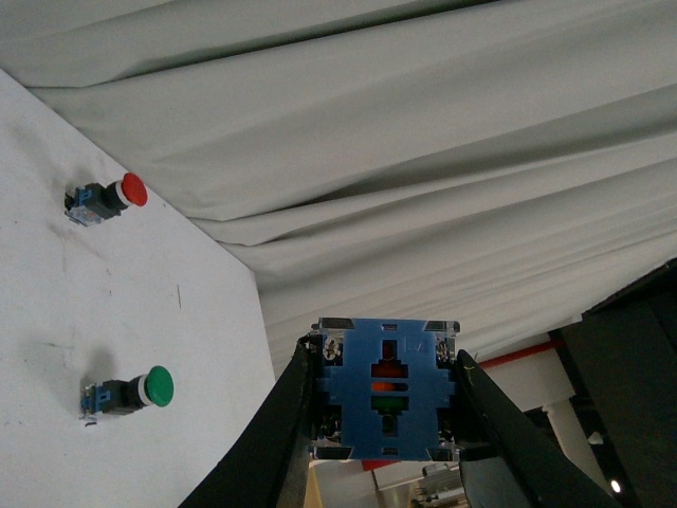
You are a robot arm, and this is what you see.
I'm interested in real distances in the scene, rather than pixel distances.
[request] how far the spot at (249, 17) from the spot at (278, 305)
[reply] roughly 0.785 metres
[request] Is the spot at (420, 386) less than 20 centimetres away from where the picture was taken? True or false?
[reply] true
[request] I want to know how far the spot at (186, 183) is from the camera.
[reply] Its depth is about 0.626 metres.
